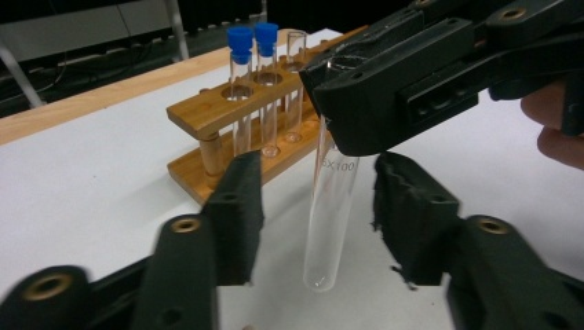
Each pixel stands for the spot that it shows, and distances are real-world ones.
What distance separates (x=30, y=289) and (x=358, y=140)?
77 millimetres

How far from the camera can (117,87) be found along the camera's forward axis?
0.423 m

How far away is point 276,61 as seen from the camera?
22.5 cm

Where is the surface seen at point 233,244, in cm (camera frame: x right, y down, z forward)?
(-1.6, 2.1, 8.0)

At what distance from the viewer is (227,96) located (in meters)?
0.214

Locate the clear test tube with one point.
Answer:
(331, 206)

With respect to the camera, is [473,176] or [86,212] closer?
[86,212]

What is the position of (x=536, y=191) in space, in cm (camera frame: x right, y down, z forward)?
(21.8, 2.3, 26.5)

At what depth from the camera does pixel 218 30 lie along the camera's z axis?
227.1cm

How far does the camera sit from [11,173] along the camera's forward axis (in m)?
0.266

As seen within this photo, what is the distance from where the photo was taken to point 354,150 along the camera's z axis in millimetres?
86

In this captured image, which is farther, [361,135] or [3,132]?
[3,132]

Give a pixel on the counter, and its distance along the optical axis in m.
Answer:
(103, 179), 0.263 m

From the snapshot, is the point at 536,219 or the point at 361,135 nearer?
the point at 361,135

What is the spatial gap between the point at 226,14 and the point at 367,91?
254.8 cm

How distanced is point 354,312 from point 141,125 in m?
0.280

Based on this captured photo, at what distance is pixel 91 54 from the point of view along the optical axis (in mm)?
1828

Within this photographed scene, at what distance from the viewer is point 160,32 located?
202.2 centimetres

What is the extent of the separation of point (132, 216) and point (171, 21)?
1.677 m
